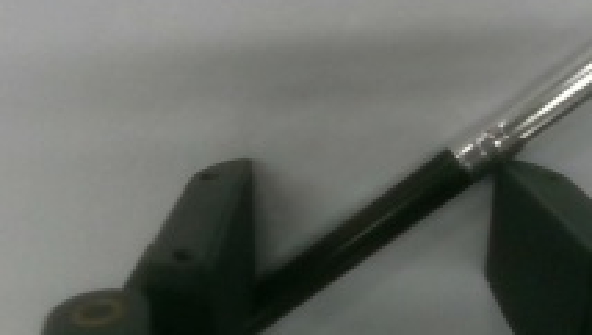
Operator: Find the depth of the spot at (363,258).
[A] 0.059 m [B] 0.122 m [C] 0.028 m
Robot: B
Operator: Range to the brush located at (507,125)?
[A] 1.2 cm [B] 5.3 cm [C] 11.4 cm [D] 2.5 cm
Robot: C
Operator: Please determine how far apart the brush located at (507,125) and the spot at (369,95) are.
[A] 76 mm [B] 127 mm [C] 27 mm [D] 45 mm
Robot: C
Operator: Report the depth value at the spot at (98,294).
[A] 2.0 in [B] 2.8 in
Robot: B
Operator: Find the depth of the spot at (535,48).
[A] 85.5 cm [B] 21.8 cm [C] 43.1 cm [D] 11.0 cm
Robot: D
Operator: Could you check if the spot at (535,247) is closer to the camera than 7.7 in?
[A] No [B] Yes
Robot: B
